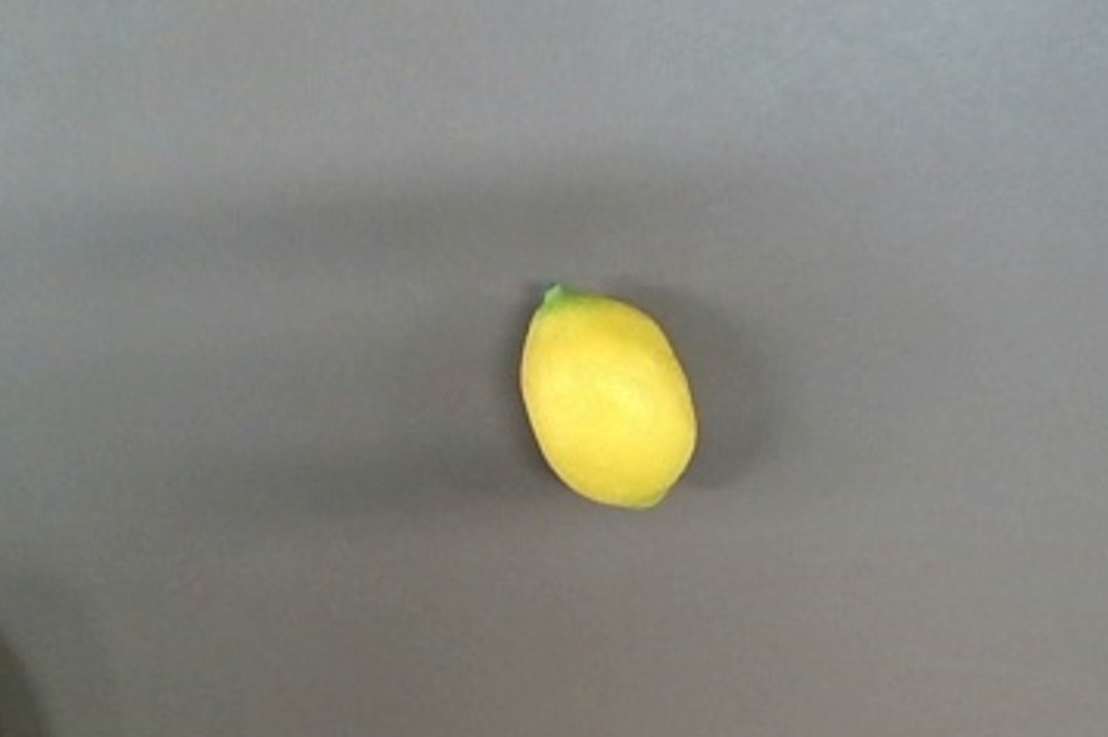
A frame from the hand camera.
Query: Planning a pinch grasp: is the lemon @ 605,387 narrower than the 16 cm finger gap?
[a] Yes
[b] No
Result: [a]
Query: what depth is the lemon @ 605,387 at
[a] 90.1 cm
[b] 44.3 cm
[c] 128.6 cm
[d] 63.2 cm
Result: [b]
